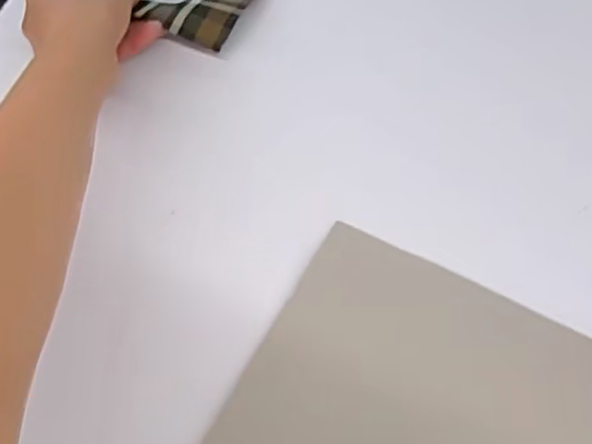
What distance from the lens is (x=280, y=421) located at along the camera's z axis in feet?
1.153

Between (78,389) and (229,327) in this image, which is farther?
(229,327)

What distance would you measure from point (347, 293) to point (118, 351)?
0.410ft

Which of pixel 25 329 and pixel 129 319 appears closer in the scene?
pixel 25 329

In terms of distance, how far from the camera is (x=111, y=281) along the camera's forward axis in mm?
375

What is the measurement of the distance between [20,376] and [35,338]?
0.065ft

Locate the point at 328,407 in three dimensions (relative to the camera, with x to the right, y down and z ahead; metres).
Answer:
(0.015, 0.092, 0.358)

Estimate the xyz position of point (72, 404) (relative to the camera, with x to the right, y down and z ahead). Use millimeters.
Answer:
(-111, 90, 339)

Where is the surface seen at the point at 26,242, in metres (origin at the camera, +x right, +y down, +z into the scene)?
(-0.115, 0.009, 0.290)

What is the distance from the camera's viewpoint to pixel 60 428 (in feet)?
1.088

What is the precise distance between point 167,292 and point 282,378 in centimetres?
8.0

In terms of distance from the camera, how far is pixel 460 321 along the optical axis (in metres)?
0.389

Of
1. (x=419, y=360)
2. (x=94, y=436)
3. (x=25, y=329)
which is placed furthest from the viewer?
(x=419, y=360)

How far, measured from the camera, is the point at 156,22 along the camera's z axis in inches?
18.30

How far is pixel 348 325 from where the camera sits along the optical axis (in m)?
0.378

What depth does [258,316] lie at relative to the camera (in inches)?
15.65

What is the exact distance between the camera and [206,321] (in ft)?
1.270

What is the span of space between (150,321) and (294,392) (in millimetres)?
85

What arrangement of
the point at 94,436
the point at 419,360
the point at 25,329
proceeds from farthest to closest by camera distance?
the point at 419,360 > the point at 94,436 > the point at 25,329

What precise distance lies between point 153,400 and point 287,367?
71mm

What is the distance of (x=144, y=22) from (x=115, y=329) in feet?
0.704

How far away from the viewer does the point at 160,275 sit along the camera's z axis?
0.390m
